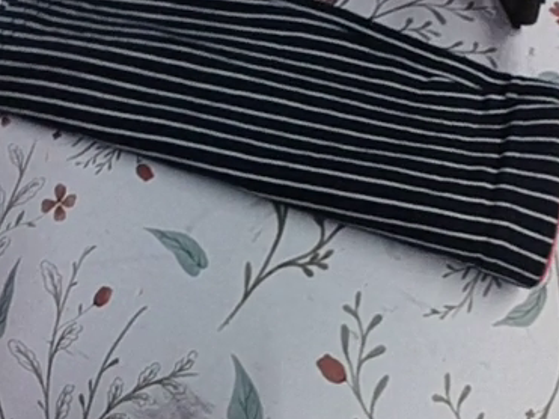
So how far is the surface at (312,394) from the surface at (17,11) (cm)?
The real-world distance between the surface at (312,394) and the surface at (17,11) is approximately 21.7 cm.
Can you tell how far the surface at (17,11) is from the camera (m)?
The range from the camera to the surface at (17,11) is 0.216 m.
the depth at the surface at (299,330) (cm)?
The range from the camera to the surface at (299,330) is 17.2 cm.
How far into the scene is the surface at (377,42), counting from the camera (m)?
The distance from the camera to the surface at (377,42) is 0.206 m.
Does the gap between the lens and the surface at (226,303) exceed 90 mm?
Yep
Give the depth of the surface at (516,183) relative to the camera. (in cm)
The distance from the camera to the surface at (516,183) is 18.0 cm.
